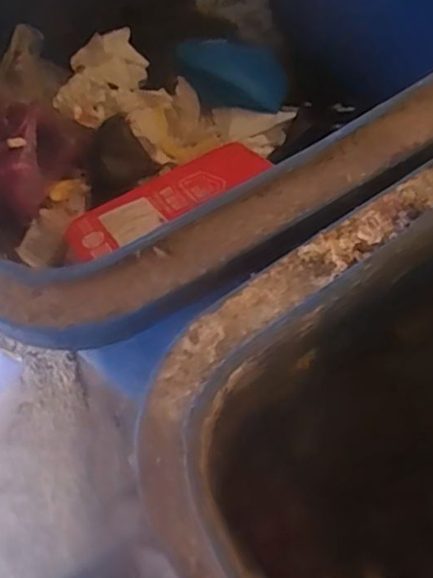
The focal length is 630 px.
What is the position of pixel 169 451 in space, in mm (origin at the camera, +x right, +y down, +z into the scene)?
(-25, 84, 326)

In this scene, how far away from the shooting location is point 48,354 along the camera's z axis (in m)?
1.29

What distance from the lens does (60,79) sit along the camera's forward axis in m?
0.85

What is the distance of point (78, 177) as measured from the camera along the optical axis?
0.80 m

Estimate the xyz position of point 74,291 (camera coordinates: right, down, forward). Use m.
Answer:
(-0.081, 0.001, 0.354)

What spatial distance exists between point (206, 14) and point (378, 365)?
1.810 ft

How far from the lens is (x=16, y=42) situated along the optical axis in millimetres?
769

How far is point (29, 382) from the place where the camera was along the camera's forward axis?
4.142 feet

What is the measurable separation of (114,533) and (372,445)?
57.0cm

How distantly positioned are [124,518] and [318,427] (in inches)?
19.54

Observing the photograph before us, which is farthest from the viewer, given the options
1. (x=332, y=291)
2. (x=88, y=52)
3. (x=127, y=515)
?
(x=127, y=515)

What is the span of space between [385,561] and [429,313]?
11.14 inches

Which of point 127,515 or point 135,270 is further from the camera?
point 127,515

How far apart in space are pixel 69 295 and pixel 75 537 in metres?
0.91

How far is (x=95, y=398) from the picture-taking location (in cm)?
125.2

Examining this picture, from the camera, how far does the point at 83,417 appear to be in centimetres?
123.3

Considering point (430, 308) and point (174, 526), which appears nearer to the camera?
point (174, 526)

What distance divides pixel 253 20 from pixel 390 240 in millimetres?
633

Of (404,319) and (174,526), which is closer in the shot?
(174,526)

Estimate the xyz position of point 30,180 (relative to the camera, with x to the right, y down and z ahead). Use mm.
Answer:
(-216, -126, 720)

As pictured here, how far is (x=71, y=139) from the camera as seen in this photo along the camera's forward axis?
2.597 ft

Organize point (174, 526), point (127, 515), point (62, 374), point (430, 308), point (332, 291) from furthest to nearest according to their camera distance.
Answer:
1. point (62, 374)
2. point (127, 515)
3. point (430, 308)
4. point (332, 291)
5. point (174, 526)

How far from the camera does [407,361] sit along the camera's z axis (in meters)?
0.77
